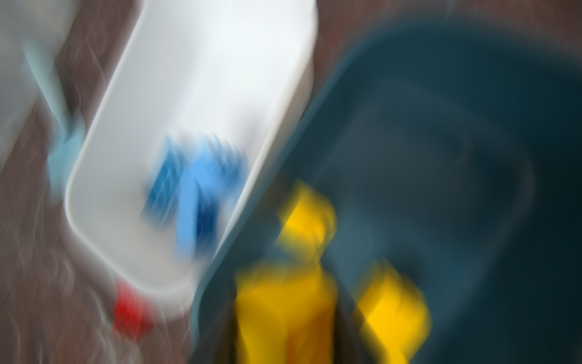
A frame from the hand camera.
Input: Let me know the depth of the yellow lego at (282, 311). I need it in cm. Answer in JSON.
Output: {"result_cm": 7.1}
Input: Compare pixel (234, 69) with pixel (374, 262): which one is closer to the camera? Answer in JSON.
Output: {"result": "pixel (374, 262)"}
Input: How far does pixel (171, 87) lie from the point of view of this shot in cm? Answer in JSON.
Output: {"result_cm": 21.8}
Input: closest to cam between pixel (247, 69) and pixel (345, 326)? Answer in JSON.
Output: {"result": "pixel (345, 326)"}
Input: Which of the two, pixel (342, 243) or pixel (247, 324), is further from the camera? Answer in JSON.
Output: {"result": "pixel (342, 243)"}
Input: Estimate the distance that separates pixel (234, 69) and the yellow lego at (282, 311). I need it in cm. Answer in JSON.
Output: {"result_cm": 22.2}
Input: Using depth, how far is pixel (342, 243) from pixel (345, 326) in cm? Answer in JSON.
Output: {"result_cm": 10.5}
